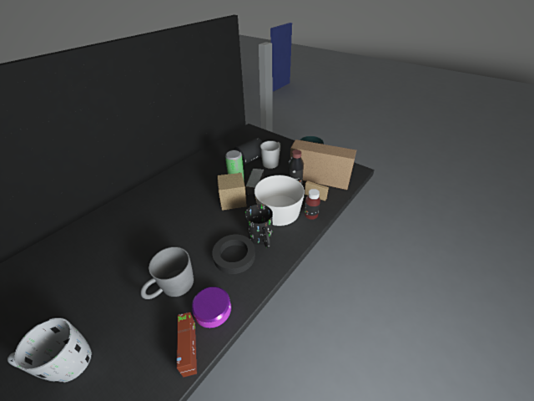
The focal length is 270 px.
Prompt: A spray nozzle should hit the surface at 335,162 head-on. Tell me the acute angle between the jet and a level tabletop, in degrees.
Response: 0

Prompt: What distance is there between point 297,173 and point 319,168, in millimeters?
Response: 87

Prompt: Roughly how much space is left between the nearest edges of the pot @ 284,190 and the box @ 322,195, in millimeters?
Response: 49

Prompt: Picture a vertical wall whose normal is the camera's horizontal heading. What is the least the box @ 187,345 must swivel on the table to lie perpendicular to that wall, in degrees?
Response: 12

